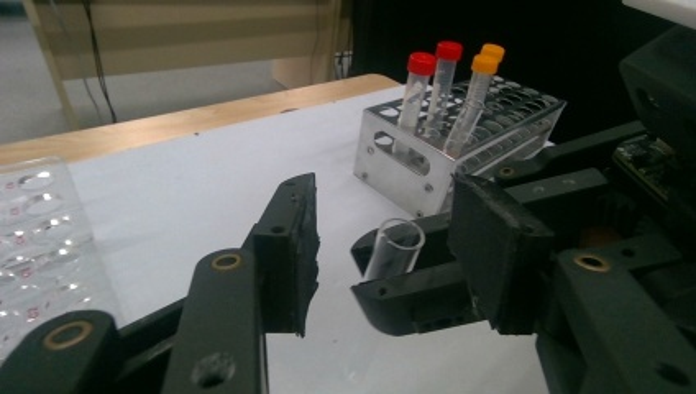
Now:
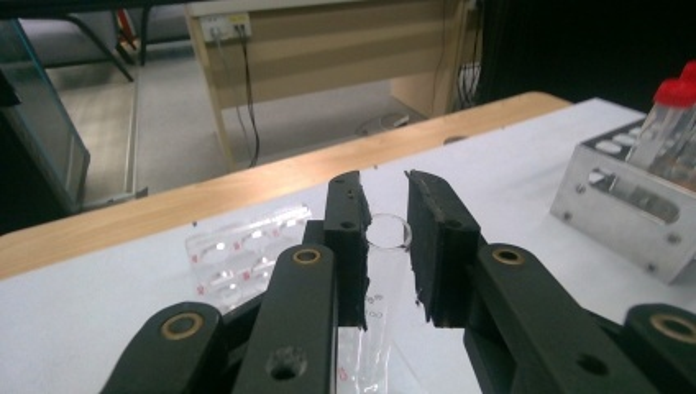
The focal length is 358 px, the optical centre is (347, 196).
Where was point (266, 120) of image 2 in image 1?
[128, 98]
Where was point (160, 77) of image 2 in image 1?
out of view
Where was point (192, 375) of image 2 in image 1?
on the gripper
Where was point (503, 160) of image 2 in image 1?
[325, 129]
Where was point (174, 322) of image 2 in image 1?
on the gripper
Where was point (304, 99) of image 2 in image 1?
[176, 77]
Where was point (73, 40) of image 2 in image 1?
out of view
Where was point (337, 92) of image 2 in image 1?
[214, 72]
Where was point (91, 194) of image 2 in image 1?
out of view
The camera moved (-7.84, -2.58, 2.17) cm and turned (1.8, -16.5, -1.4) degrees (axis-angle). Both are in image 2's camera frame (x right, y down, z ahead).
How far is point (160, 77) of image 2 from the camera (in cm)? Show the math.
Same point in image 1: out of view, so can't triangulate
Estimated depth ≈ 286.5 cm
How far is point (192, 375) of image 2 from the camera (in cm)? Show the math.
Same point in image 1: it moves with the camera, so can't triangulate
Estimated depth ≈ 5.0 cm
